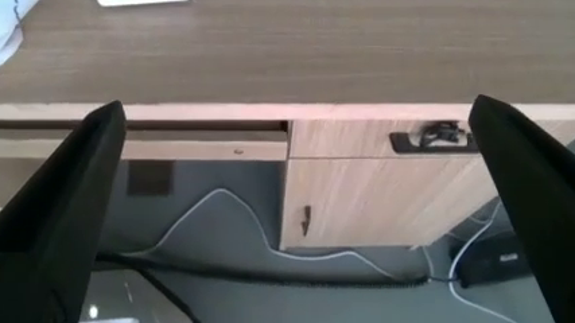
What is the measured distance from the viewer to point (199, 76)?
40.8 centimetres

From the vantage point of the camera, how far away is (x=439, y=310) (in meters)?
1.109

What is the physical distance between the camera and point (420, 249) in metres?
1.174

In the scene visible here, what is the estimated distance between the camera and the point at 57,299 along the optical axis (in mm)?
78

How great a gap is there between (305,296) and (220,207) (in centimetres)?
31.1

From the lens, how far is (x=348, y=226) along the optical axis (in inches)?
31.77

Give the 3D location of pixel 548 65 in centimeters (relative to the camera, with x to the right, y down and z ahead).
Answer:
(25.8, -9.6, 44.1)

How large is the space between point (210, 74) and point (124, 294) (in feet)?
2.110

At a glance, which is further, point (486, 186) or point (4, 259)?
point (486, 186)

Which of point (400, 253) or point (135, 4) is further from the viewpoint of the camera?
point (400, 253)

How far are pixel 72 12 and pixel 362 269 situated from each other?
3.024 feet

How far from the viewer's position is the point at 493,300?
113.1 centimetres

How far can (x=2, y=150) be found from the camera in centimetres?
47.1

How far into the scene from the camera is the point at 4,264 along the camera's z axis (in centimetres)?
7.1

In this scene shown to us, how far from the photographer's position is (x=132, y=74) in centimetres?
40.5

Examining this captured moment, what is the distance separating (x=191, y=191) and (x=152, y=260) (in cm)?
20.2

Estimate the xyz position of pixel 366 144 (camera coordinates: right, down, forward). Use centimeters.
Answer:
(8.9, -2.0, 49.9)

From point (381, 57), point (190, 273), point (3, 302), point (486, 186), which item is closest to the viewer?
point (3, 302)

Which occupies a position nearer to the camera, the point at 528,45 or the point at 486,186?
the point at 528,45

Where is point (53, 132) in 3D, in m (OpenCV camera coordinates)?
(-0.251, -0.031, 0.452)

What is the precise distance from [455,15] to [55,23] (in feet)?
1.373

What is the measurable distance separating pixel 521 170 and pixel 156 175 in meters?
1.160

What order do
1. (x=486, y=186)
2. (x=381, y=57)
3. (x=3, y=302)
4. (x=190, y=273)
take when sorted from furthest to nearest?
(x=190, y=273)
(x=486, y=186)
(x=381, y=57)
(x=3, y=302)
